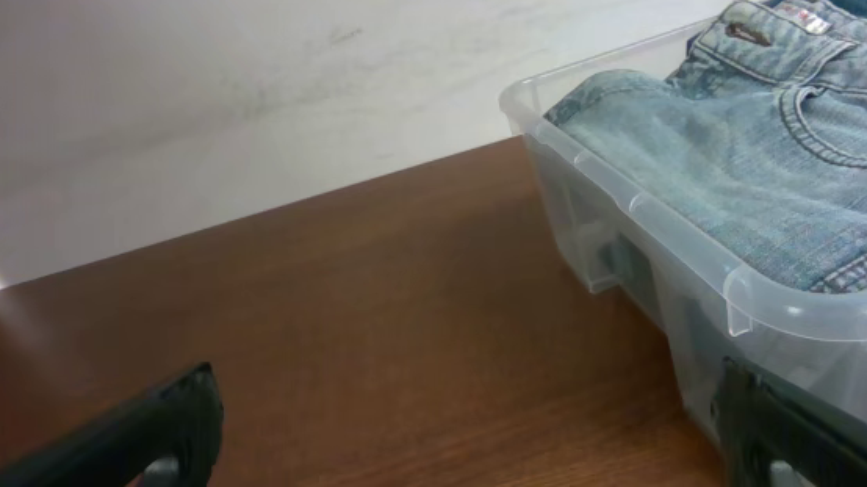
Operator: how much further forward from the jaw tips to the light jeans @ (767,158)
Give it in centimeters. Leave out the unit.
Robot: 15.9
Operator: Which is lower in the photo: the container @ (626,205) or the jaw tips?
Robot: the jaw tips
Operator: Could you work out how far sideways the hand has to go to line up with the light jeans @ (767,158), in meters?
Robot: 0.144 right
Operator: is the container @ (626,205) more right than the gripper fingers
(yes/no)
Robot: yes
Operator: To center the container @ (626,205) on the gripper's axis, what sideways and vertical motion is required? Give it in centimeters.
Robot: 6.7 right, then 2.2 down
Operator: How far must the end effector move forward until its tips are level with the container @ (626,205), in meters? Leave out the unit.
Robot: 0.123
